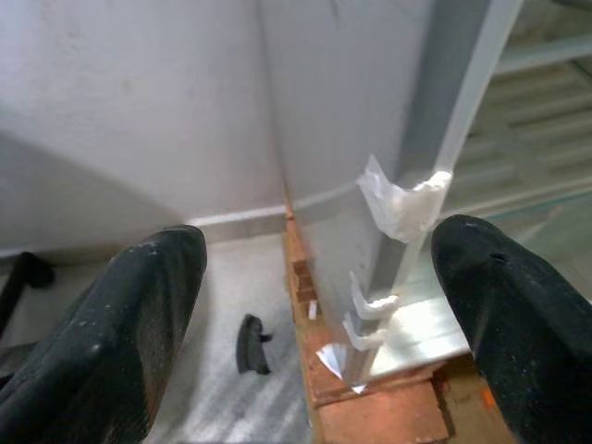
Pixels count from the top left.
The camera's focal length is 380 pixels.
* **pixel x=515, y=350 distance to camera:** 6.8cm
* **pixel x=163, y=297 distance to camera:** 7.2cm
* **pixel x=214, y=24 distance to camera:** 53.2cm
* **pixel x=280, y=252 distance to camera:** 90.3cm
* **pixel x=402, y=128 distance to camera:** 13.4cm
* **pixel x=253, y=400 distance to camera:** 74.1cm
